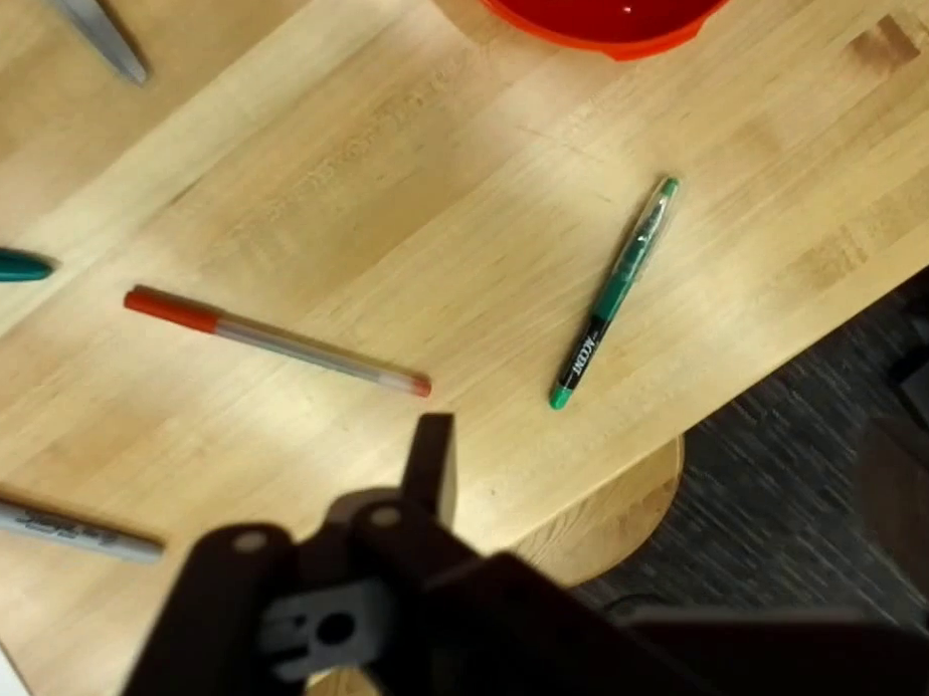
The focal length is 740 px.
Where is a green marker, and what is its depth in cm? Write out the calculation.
Position in the image: (651, 224)
Edge pixels: (551, 405), (676, 180)
Apparent size = sqrt((676 - 551)^2 + (405 - 180)^2) = 257 px
True size ≈ 13.3 cm
Distance from the camera = focal length * true size / apparent size = 740 * 13.3 / 257 = 38.3 cm
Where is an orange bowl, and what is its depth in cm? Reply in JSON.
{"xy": [628, 28], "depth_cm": 27.9}
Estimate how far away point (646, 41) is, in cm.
26.5
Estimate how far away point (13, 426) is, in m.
0.37
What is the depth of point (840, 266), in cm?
39.8
